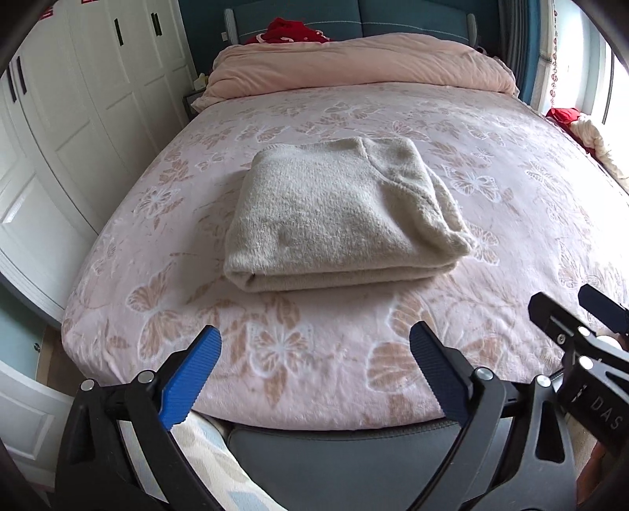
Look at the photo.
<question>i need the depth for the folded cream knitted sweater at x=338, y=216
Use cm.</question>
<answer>About 21.9 centimeters</answer>
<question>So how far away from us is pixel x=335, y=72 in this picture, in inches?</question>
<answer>About 29.1 inches</answer>
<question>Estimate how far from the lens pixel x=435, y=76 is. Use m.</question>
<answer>About 0.779 meters</answer>
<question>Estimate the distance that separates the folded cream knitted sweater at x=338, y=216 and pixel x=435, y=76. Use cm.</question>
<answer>About 110.9 centimeters</answer>
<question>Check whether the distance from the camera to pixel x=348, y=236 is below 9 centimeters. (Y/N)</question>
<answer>N</answer>
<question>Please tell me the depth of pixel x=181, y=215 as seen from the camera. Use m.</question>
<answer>About 0.344 meters</answer>
